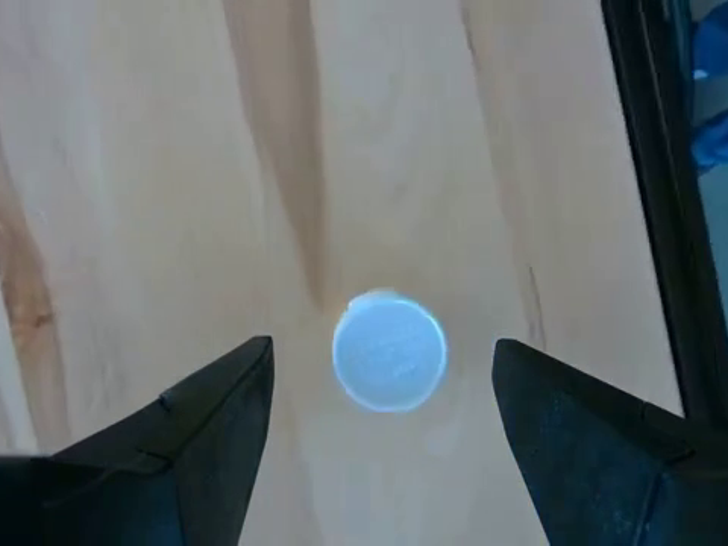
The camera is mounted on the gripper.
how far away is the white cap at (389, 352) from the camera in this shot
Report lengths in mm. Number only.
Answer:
112
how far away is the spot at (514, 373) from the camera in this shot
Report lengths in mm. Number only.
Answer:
97
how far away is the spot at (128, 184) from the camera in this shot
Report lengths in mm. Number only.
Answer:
168
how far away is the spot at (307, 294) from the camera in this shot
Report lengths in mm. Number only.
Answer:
174
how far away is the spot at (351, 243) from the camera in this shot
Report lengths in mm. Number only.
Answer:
175
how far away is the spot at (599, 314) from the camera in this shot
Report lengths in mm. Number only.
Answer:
182
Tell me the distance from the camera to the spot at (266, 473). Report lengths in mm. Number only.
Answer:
173
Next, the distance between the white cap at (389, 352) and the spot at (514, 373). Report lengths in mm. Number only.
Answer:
29
